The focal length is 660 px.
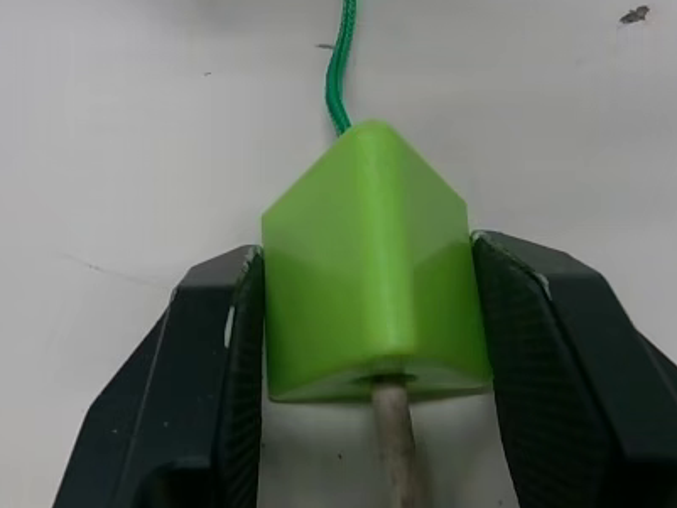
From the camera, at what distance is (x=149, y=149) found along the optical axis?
0.111m

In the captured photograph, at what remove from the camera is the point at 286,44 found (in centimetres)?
12.2

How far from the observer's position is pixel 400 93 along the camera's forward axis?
11.8 centimetres

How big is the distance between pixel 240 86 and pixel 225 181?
20 millimetres

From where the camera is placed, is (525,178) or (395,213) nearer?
(395,213)

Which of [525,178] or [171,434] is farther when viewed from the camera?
[525,178]

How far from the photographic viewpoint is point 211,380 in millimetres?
65

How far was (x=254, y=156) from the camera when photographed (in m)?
0.113

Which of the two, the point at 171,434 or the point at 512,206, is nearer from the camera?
the point at 171,434

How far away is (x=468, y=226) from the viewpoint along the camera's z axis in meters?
0.100

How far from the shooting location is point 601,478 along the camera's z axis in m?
0.062

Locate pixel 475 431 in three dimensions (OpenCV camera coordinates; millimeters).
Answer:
(19, 25, 95)

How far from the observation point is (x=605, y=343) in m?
0.068

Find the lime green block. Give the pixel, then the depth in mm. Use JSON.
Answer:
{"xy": [363, 270], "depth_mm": 79}

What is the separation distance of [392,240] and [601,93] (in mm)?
67

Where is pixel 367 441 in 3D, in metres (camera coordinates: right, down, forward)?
(0.004, 0.026, 0.094)
